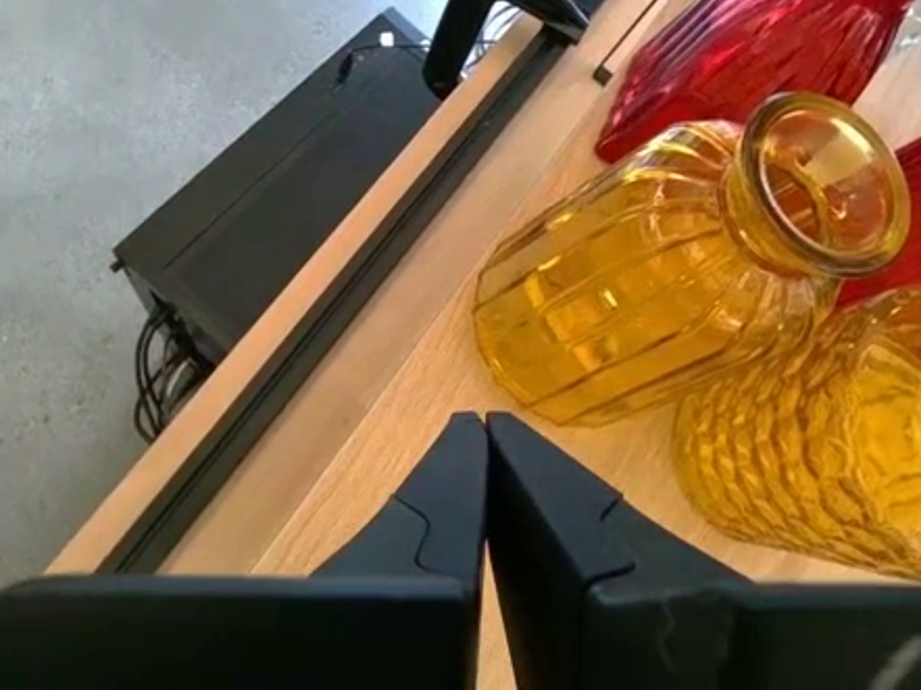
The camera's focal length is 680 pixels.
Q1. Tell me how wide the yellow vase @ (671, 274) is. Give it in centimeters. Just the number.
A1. 5

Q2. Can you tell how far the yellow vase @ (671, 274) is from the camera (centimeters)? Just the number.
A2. 14

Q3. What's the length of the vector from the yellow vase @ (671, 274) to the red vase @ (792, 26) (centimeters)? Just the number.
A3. 10

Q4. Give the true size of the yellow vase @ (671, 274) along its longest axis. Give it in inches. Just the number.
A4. 4

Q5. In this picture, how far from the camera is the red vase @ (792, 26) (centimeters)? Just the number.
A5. 19

